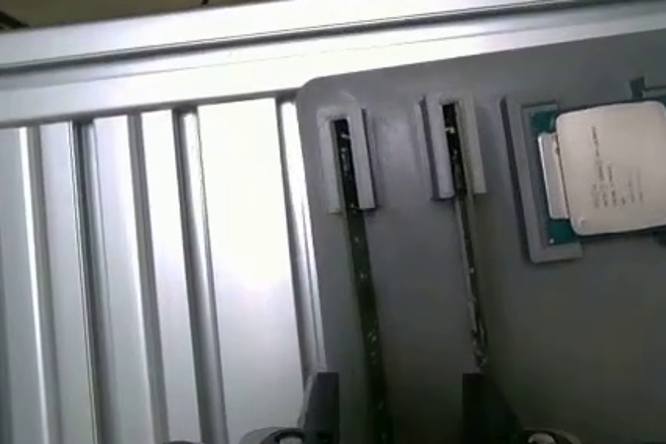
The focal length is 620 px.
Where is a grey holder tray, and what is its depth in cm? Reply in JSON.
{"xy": [638, 341], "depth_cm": 21.2}
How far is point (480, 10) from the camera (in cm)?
23.2
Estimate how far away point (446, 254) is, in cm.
21.6
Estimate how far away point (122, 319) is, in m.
0.233
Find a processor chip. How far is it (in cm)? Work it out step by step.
Pixel: (623, 171)
Endpoints: (610, 105), (628, 232)
Size in the image = √((628 − 610)² + (232 − 105)²) = 128 px
True size ≈ 4.2 cm
Distance from the camera = focal length × true size / size in the image = 620 × 4.2 / 128 = 20.3 cm
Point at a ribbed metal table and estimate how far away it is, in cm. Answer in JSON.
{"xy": [42, 297], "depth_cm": 23.5}
